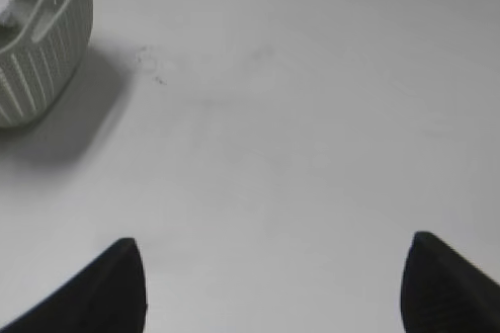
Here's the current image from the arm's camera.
**Compute the lateral displacement of the basket at <26, 59> from the center of the fingertips.**
left by 6.5 inches

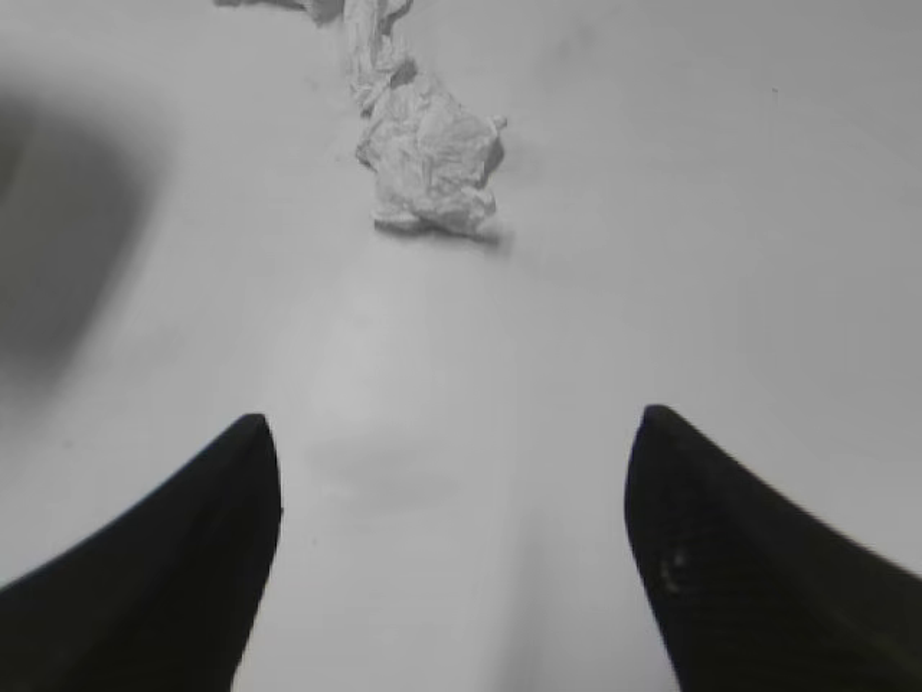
**Compute the lateral displacement of the wad at <428, 160> from the center of the fingertips.**
left by 0.4 inches

